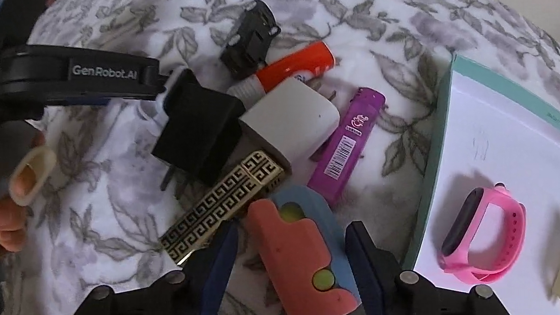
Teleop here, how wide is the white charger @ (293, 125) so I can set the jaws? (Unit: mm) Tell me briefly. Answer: The white charger @ (293, 125) has a width of 42 mm.
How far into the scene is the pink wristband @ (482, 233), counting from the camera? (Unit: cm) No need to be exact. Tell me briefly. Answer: Along the camera's viewing axis, the pink wristband @ (482, 233) is 12 cm out.
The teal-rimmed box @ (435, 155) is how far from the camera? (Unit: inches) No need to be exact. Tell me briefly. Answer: The distance from the camera to the teal-rimmed box @ (435, 155) is 5 in.
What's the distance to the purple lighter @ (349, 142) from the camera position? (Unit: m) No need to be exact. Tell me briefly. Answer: Looking through the camera, the purple lighter @ (349, 142) is about 0.15 m away.
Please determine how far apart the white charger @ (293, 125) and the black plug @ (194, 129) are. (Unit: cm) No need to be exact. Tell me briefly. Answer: The distance of the white charger @ (293, 125) from the black plug @ (194, 129) is about 6 cm.
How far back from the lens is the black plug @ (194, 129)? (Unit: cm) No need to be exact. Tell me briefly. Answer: Relative to the camera, the black plug @ (194, 129) sits at a depth of 14 cm.
